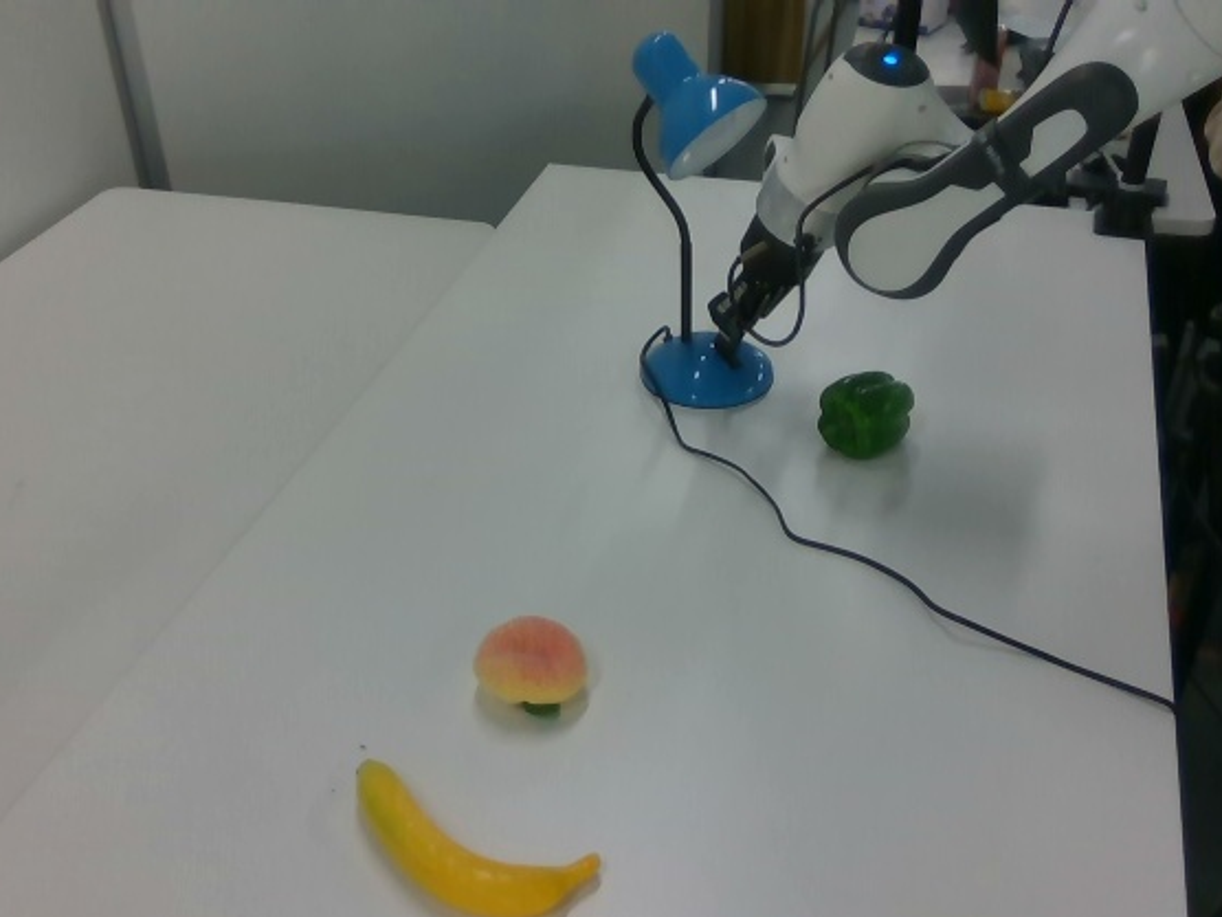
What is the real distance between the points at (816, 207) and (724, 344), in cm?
21.5
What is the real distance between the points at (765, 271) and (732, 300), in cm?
4.5
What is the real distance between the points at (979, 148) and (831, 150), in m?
0.15
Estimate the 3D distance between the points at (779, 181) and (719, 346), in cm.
22.0
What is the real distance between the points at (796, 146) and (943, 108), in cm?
12.5
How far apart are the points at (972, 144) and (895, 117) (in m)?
0.11
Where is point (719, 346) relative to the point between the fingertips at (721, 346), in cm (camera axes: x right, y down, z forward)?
-0.4, 0.2, -1.6
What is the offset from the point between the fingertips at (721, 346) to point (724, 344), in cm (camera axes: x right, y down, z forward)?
-0.1, 0.1, -2.3
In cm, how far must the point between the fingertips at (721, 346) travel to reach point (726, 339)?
2.8
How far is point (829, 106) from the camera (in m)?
1.12
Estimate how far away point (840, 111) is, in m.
1.11
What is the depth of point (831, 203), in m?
1.18
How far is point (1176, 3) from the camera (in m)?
0.93
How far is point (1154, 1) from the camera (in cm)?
93.4
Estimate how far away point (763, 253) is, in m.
1.25
